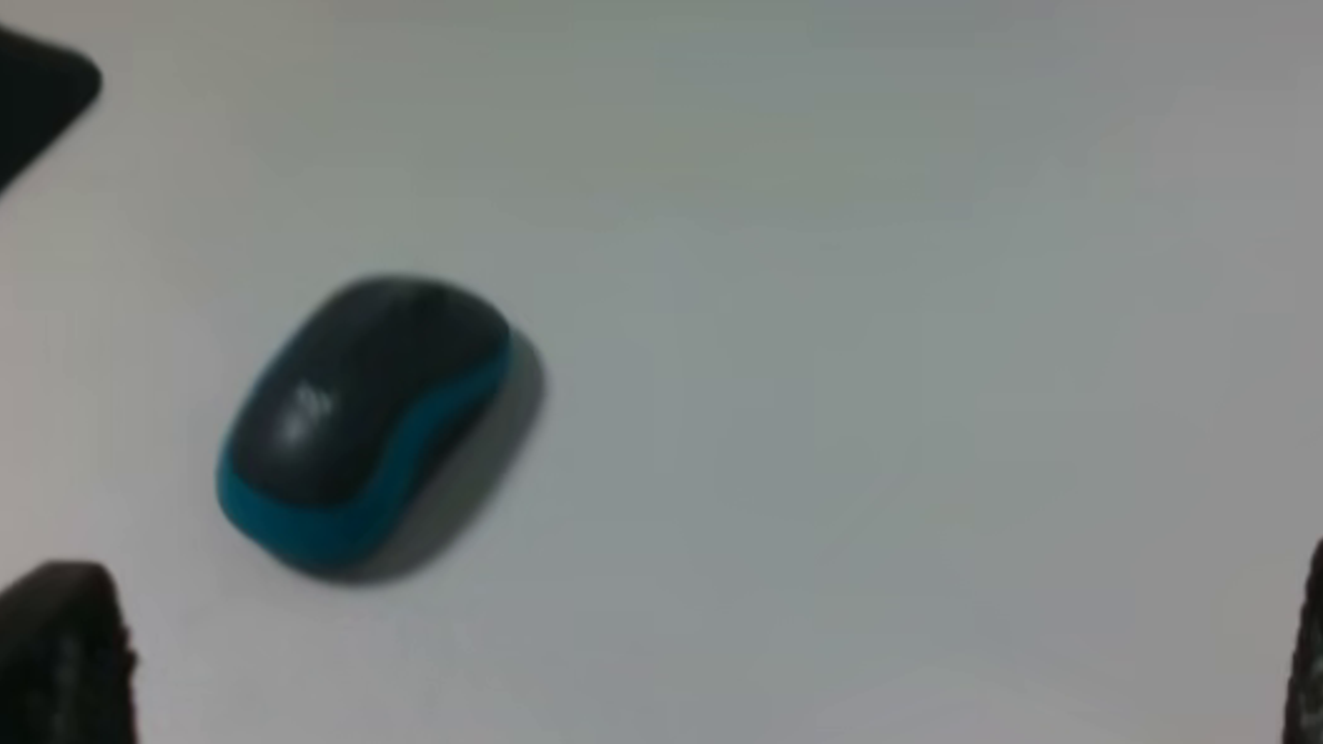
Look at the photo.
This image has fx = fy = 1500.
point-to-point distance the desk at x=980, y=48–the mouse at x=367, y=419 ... 28 cm
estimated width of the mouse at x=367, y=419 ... 5 cm
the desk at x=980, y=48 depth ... 56 cm
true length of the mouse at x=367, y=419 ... 9 cm
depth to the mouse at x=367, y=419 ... 40 cm
